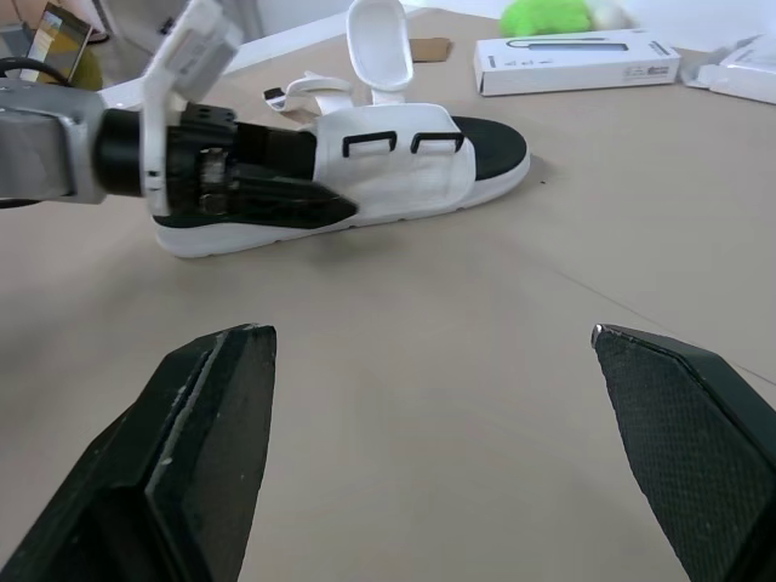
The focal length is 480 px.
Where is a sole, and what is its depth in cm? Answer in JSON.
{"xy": [214, 239], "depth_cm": 29.4}
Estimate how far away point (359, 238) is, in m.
0.295
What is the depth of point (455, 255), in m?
0.274
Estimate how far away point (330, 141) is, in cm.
28.3
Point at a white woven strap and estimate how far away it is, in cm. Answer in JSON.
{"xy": [400, 160], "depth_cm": 29.3}
